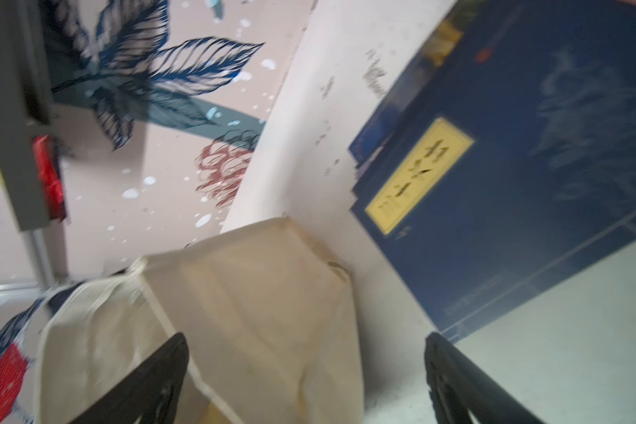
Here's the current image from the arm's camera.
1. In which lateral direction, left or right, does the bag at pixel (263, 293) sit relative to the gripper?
I'd say left.
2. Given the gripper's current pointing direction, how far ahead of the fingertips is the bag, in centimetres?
9.3 cm in the pointing direction.
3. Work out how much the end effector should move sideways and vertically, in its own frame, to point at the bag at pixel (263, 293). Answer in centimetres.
You'd move 3.9 cm to the left and 6.7 cm down.
